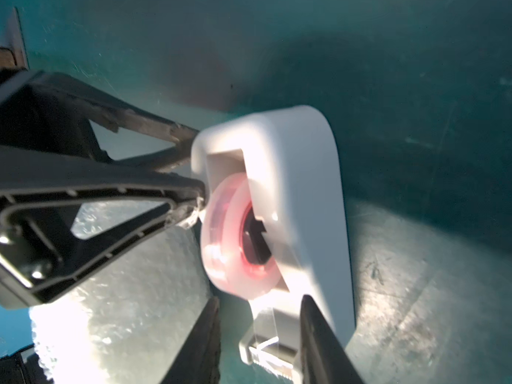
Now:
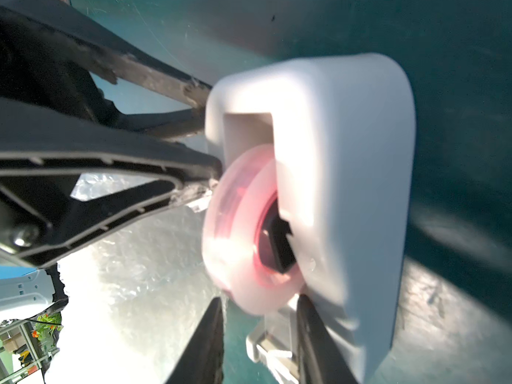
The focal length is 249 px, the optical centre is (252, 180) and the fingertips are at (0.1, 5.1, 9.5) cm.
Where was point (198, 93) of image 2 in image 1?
[180, 132]
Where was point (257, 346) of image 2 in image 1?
[249, 348]
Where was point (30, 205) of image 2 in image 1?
[49, 240]
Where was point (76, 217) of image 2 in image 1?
[82, 249]
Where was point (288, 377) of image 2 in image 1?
[281, 362]
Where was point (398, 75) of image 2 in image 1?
[320, 118]
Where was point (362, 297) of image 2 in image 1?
[325, 277]
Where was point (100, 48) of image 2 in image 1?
[109, 107]
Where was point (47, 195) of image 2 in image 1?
[60, 232]
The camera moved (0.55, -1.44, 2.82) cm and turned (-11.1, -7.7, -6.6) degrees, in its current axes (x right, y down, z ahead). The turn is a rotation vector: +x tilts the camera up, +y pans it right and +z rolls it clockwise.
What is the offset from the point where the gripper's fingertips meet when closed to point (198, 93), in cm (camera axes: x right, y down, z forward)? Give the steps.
In image 1: (180, 132)
Lens distortion: small
With the camera's turn undone = (180, 132) rotated by (11.1, 7.7, 6.6) degrees = (221, 75)
Shift in x = 221 - 198 = 23 px
Pixels from centre = 221 - 252 = -31 px
Depth = (focal length * move right - pixels from centre * move ahead) / shift = (249 * 0.55 - (-31) * 2.82) / 23 = (136.95 - (-87.42)) / 23 = 224.37 / 23 = 9.8 cm
Right of the camera: about -2.1 cm
Down from the camera: about -3.2 cm
Offset = (right, down, depth) - fingertips = (-2.1, -3.2, 9.8) - (0.1, 5.1, 9.5) = (-2.2, -8.3, 0.3) cm
Would the fingertips close on that exact spot? no
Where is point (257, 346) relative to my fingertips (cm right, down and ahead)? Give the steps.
In image 1: (249, 348)
Lens distortion: small
With the camera's turn undone = (249, 348) rotated by (11.1, 7.7, 6.6) degrees = (266, 286)
Shift in y = 286 - 346 = -60 px
Pixels from centre = 286 - 180 = 106 px
Depth = (focal length * move down - pixels from centre * move ahead) / shift = (249 * (-1.44) - 106 * 2.82) / (-60) = (-358.56 - 298.92) / (-60) = -657.48 / (-60) = 11.0 cm
Right of the camera: about 0.2 cm
Down from the camera: about 6.9 cm
Offset = (right, down, depth) - fingertips = (0.2, 6.9, 11.0) - (0.1, 5.1, 9.5) = (0.1, 1.8, 1.5) cm
Would the fingertips close on that exact spot? no
